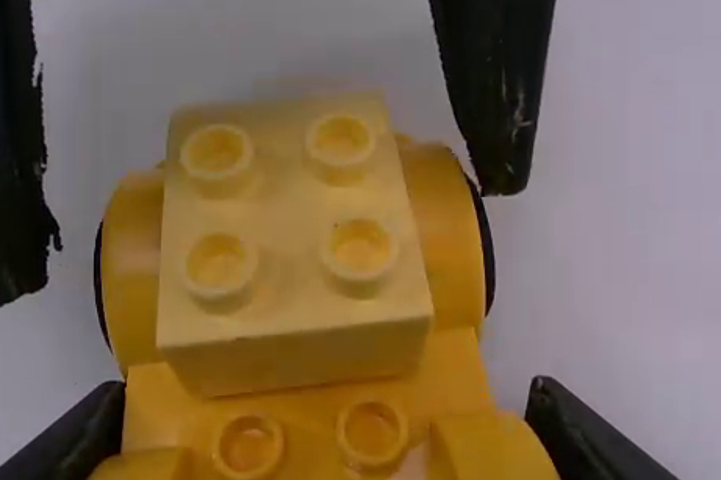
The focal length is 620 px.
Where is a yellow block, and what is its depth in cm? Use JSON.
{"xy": [293, 282], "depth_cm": 7.6}
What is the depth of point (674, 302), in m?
0.111
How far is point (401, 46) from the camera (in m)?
0.158
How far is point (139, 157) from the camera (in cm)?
13.9
